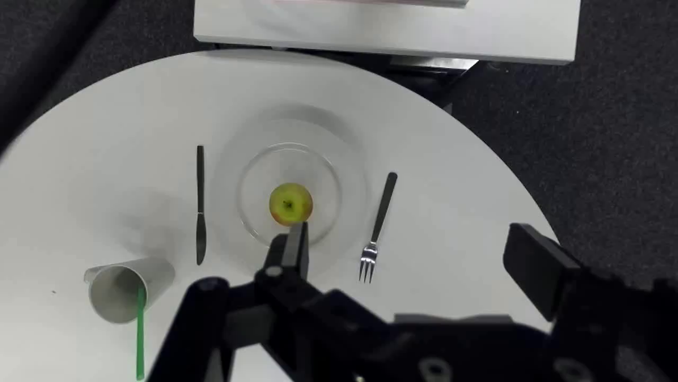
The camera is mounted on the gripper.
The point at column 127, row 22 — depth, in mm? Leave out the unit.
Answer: 1275
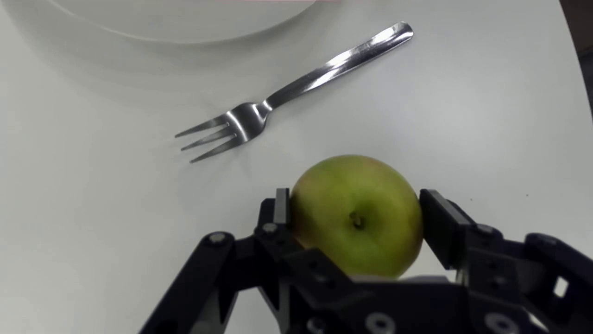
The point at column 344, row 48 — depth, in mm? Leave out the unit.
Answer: 232
